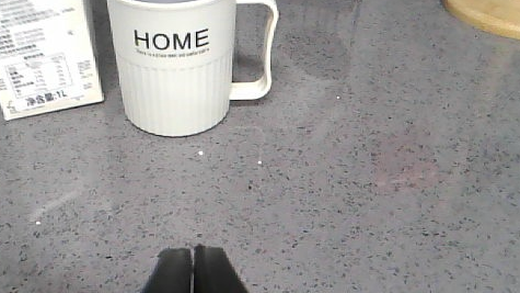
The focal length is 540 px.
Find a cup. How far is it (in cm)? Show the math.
Location: (175, 87)
Opposite edges: (115, 54), (275, 27)
Size in the image = √((275 − 115)² + (54 − 27)²) = 162 px
Real size ≈ 10.5 cm
Depth = focal length × real size / size in the image = 540 × 10.5 / 162 = 35.0 cm
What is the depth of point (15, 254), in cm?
29.3
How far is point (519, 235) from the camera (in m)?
0.30
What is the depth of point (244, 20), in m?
0.51
